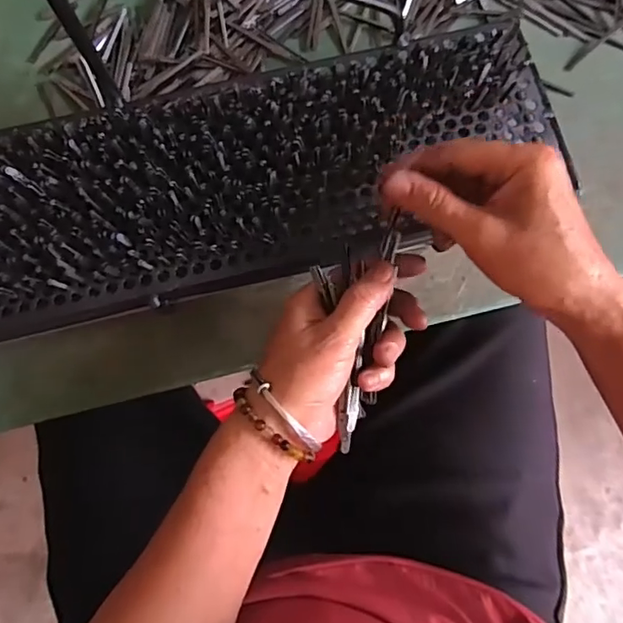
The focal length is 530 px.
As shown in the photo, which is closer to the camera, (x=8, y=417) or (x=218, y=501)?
(x=218, y=501)

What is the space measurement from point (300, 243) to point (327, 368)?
0.100 metres

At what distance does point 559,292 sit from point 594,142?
0.241 m

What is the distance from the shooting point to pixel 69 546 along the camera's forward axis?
0.472 metres

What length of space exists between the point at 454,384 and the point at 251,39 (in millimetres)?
344

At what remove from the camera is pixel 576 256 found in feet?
0.878

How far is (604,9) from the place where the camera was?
45.0cm

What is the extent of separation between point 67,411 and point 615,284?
365mm

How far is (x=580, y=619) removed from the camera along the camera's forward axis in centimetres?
102.4

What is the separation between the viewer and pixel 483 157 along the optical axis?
280 mm

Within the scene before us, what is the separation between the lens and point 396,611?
0.355 m

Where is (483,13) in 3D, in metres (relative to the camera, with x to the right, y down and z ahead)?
(0.148, -0.261, 0.446)

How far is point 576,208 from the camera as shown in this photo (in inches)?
10.87

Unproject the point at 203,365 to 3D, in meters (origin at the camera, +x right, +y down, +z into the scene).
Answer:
(-0.085, 0.038, 0.408)

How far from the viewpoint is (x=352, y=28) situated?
1.442 ft

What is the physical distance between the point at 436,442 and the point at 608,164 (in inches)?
10.57

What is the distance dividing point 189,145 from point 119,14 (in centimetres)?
19.2

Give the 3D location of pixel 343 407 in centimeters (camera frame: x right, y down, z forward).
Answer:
(1.7, 5.4, 32.7)

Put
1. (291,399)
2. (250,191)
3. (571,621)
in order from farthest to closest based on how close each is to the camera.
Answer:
(571,621)
(250,191)
(291,399)

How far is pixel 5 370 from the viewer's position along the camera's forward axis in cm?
39.1

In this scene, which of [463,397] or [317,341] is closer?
[317,341]

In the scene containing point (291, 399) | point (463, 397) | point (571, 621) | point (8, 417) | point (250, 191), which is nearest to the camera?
point (291, 399)
